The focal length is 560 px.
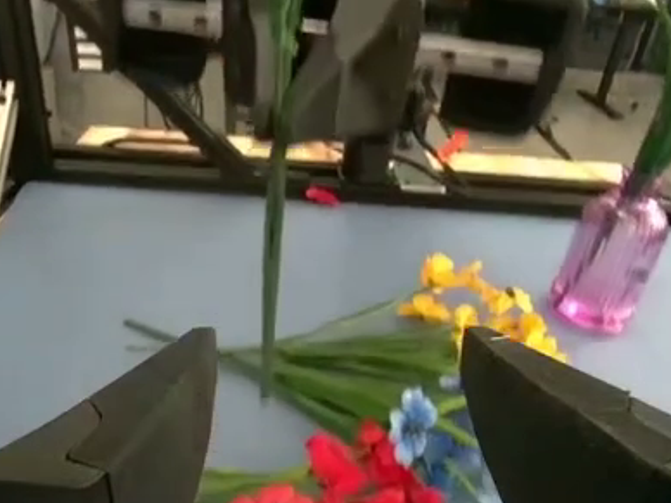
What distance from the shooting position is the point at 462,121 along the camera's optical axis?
0.237 meters

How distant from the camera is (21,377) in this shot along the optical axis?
346 mm

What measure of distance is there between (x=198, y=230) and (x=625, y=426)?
0.498m

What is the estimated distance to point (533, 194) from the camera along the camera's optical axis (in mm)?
661

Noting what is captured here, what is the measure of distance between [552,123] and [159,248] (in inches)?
158.82

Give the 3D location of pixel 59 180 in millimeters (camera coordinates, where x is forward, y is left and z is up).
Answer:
(597, 300, 77)

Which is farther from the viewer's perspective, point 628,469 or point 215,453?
point 215,453

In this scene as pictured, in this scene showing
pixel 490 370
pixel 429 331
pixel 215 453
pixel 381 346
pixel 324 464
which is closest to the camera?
pixel 490 370

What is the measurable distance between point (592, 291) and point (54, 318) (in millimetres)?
407

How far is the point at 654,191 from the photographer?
1.359 ft

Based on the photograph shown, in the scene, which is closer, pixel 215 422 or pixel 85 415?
pixel 85 415

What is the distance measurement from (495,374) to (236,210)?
1.670 feet

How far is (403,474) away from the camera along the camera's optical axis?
0.277 meters

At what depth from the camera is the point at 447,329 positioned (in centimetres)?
40.1

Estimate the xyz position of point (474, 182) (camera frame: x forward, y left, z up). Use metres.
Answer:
(0.673, -0.162, 0.081)

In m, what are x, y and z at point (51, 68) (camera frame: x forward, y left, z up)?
(0.576, 0.299, 0.193)

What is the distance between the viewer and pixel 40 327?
0.390 m

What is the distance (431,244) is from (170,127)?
1.238ft

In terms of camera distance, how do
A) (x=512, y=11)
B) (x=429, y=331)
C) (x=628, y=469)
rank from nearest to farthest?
1. (x=628, y=469)
2. (x=512, y=11)
3. (x=429, y=331)

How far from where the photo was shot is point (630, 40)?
4.801 metres

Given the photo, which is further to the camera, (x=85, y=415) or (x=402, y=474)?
(x=402, y=474)

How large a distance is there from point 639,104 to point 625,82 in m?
0.398

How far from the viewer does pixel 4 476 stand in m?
0.052
